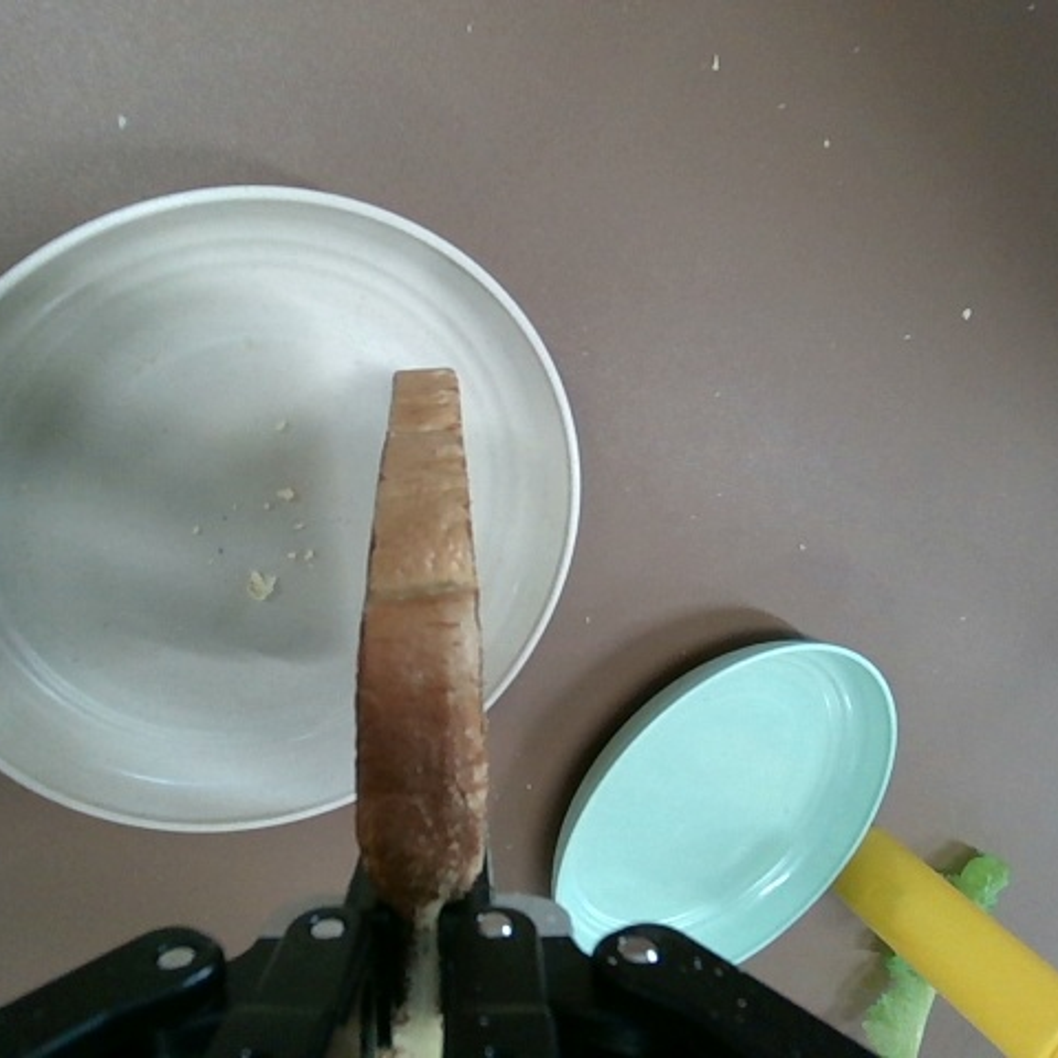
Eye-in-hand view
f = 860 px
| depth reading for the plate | 0.242 metres. |
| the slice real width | 0.017 metres. |
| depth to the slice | 0.120 metres. |
